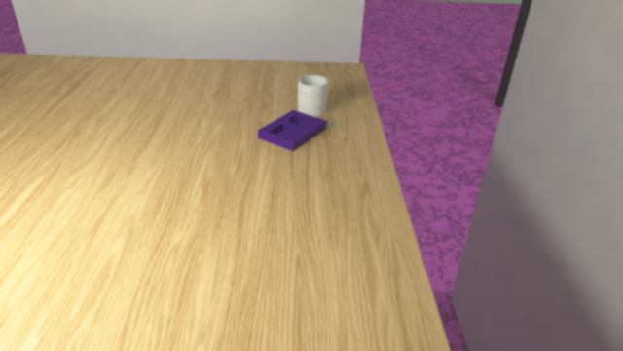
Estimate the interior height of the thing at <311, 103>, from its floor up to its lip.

5.4 cm.

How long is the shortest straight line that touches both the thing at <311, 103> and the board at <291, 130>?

1.8 cm.

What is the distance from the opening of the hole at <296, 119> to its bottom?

1.2 cm.

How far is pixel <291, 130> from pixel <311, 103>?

8.8 cm.

